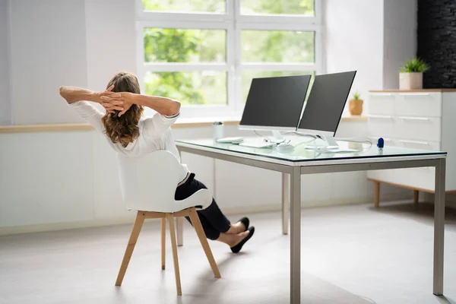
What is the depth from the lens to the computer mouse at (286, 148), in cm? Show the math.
Edge pixels: (277, 147), (294, 148)
Physical size parallel to the image plane ≈ 9.1 cm
Size in pixels = √((294 − 277)² + (148 − 147)²) = 17 px
Focal length ≈ 610 px
Distance from the camera = focal length × physical size ÷ size in pixels = 610 × 9.1 ÷ 17 = 326.5 cm
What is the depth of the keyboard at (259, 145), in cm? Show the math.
Edge pixels: (239, 144), (273, 145)
Physical size parallel to the image plane ≈ 20.7 cm
Size in pixels = √((273 − 239)² + (145 − 144)²) = 34 px
Distance from the camera = focal length × physical size ÷ size in pixels = 610 × 20.7 ÷ 34 = 371.4 cm
